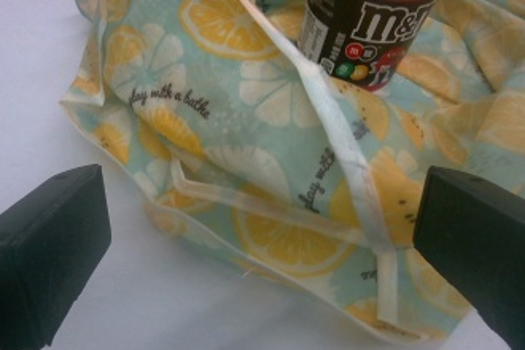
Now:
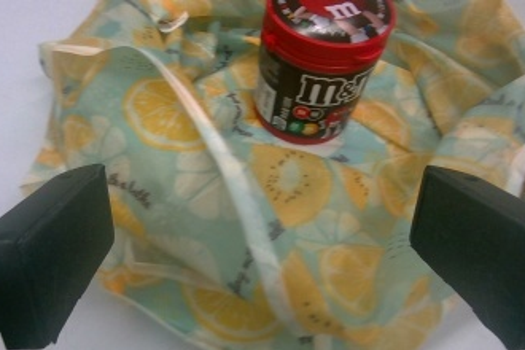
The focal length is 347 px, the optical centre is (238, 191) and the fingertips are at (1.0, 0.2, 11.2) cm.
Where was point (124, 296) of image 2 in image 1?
[172, 222]
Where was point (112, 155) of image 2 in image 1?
[165, 64]
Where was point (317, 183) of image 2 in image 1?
[375, 118]
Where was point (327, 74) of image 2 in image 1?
[389, 2]
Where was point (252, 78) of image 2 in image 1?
[292, 29]
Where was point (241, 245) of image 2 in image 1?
[314, 154]
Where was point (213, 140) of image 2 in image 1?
[285, 45]
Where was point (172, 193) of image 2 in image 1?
[236, 99]
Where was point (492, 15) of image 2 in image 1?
out of view
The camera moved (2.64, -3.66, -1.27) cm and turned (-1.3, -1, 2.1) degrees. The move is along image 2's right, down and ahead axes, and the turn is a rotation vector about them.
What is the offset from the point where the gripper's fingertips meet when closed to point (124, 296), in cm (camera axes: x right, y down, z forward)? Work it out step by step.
Same point in image 1: (172, 222)
Lens distortion: small
Corrected for the turn = (172, 222) rotated by (1.3, 1, -2.1) degrees = (179, 216)
Disparity in y = 216 - 296 = -80 px
Pixels from centre = 216 - 191 = 25 px
Depth = (focal length * move down - pixels from centre * move ahead) / disparity = (347 * (-3.66) - 25 * (-1.27)) / (-80) = (-1270.02 - (-31.75)) / (-80) = -1238.27 / (-80) = 15.5 cm
Right of the camera = (x - centre x) * depth / focal length = (124 - 238) * 15.5 / 347 = -5.1 cm
Down from the camera = (y - centre y) * depth / focal length = (296 - 191) * 15.5 / 347 = 4.7 cm
From the fingertips = (right, down, depth) - fingertips = (-5.1, 4.7, 15.5) - (1.0, 0.2, 11.2) = (-6.1, 4.5, 4.3) cm
Is that point where the fingertips would close? no
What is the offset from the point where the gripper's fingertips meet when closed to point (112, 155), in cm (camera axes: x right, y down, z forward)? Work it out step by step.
Same point in image 1: (165, 64)
Lens distortion: small
Corrected for the turn = (165, 64) rotated by (1.3, 1, -2.1) degrees = (166, 58)
Disparity in y = 58 - 155 = -97 px
Pixels from centre = 58 - 191 = -133 px
Depth = (focal length * move down - pixels from centre * move ahead) / disparity = (347 * (-3.66) - (-133) * (-1.27)) / (-97) = (-1270.02 - 168.91) / (-97) = -1438.93 / (-97) = 14.8 cm
Right of the camera = (x - centre x) * depth / focal length = (112 - 238) * 14.8 / 347 = -5.4 cm
Down from the camera = (y - centre y) * depth / focal length = (155 - 191) * 14.8 / 347 = -1.5 cm
From the fingertips = (right, down, depth) - fingertips = (-5.4, -1.5, 14.8) - (1.0, 0.2, 11.2) = (-6.4, -1.7, 3.6) cm
Is that point where the fingertips would close? no
